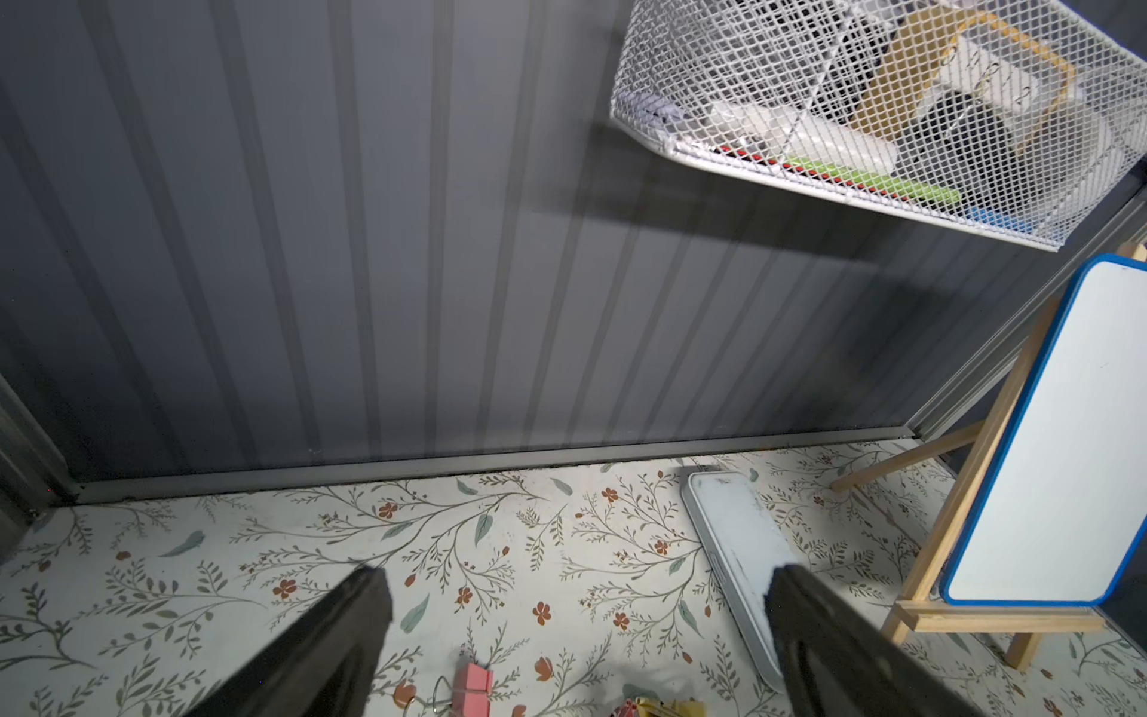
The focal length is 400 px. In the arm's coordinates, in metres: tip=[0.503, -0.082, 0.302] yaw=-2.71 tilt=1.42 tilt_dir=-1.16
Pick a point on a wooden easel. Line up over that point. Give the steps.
Wooden easel: pixel (917, 613)
Where the gripper would land: below the image
Error right in the image ≈ 0.343 m
Error up in the image ≈ 0.116 m
Image right, in the arm's axes = (cos(yaw), sin(yaw)) = (cos(-2.71), sin(-2.71)) = (-0.908, -0.418)
Image up, in the arm's axes = (-sin(yaw), cos(yaw)) = (0.418, -0.908)
Move = error right × image right + error up × image up = 0.343 × (-0.908, -0.418) + 0.116 × (0.418, -0.908) = (-0.263, -0.249) m
Goal = tip + move = (0.503, -0.082) + (-0.263, -0.249) = (0.240, -0.331) m
Length of the move = √((-0.263)² + (-0.249)²) = 0.362 m
Lined up to begin with (within 0.02 m)? 0.362 ≥ 0.02, so no
